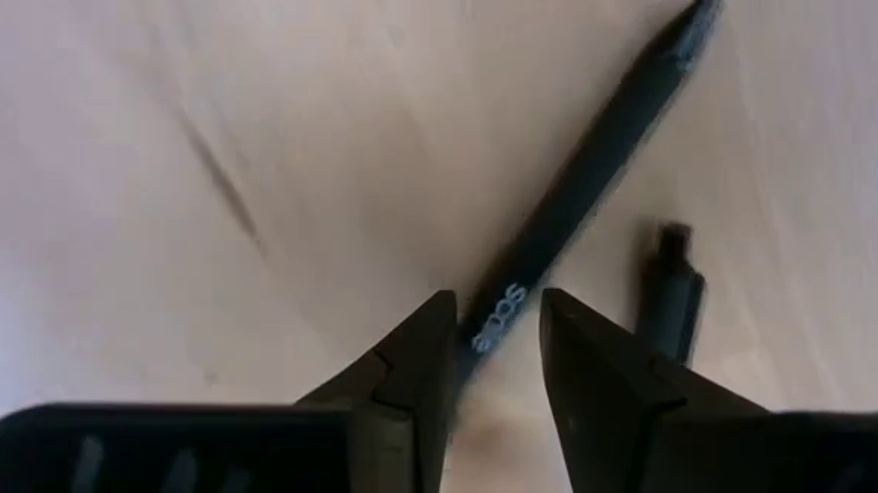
> Estimate the left/right move needed to align the gripper with the black pen at [660, 69].
A. right 2.6 cm
B. left 2.6 cm
A.
> For the gripper to line up with the black pen at [660, 69], what vertical move in the gripper's own frame is needed?
A. down 5.2 cm
B. up 5.2 cm
B.
